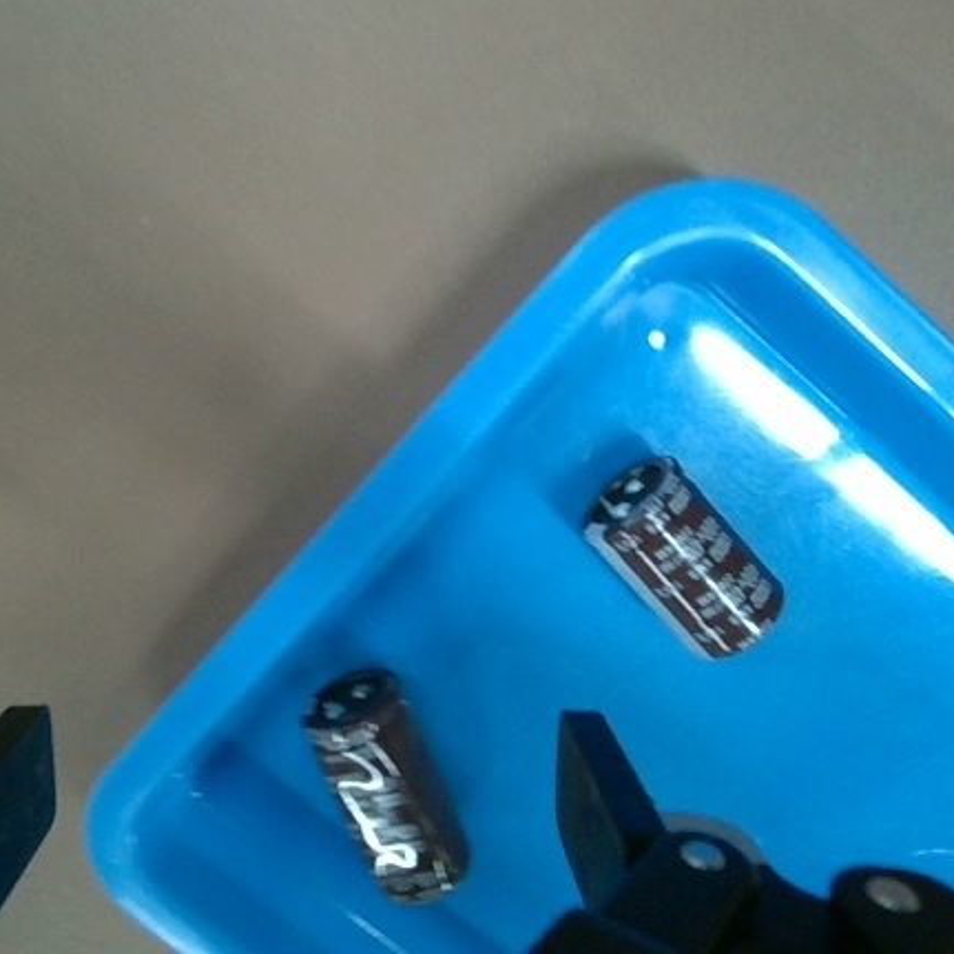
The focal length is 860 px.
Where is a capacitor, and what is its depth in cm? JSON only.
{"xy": [359, 722], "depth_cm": 23.0}
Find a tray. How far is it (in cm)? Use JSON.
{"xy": [713, 333], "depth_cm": 22.0}
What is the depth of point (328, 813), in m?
0.27
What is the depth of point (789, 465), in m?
0.23
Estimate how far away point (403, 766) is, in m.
0.23
